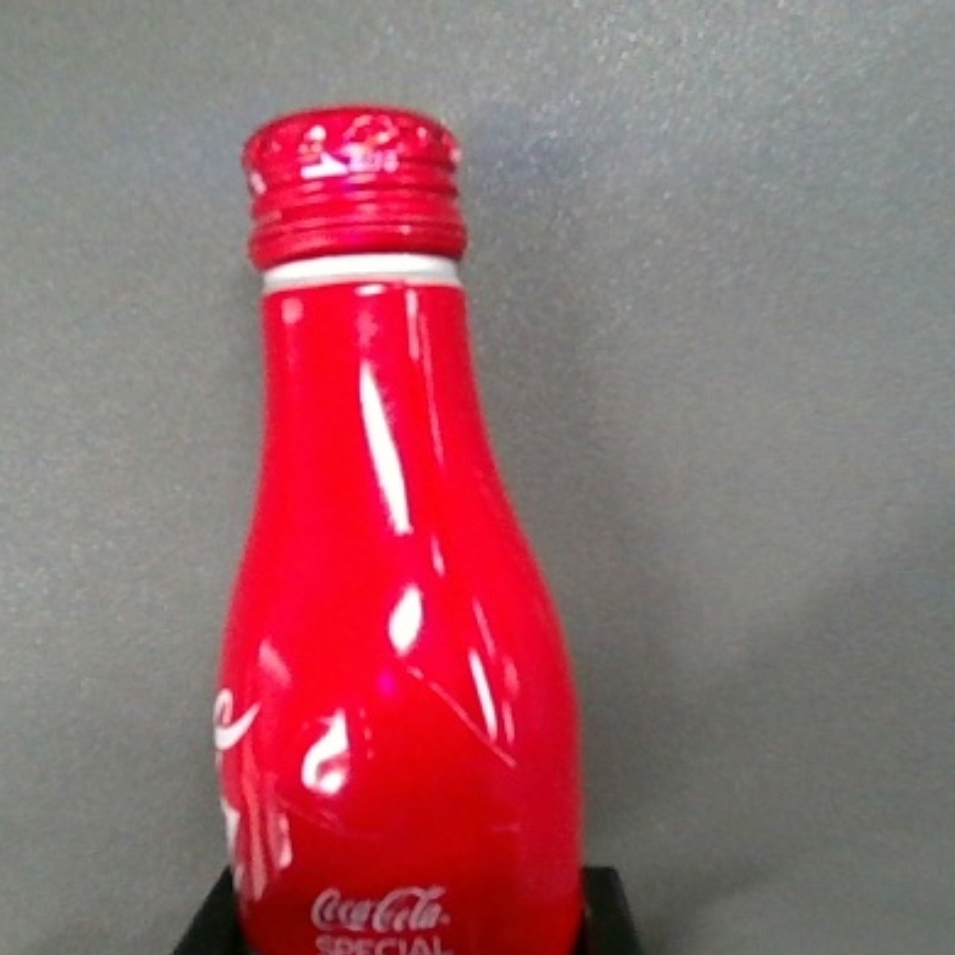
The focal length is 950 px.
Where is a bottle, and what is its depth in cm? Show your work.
Position in the image: (395, 708)
Edges: (223, 649), (558, 635)
Span in the image = √((558 − 223)² + (649 − 635)²) = 335 px
Actual span ≈ 4.5 cm
Distance = focal length × actual span / span in the image = 950 × 4.5 / 335 = 12.8 cm
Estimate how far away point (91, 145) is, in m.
0.148
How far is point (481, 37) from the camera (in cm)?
14.6
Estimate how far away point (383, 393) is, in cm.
11.8
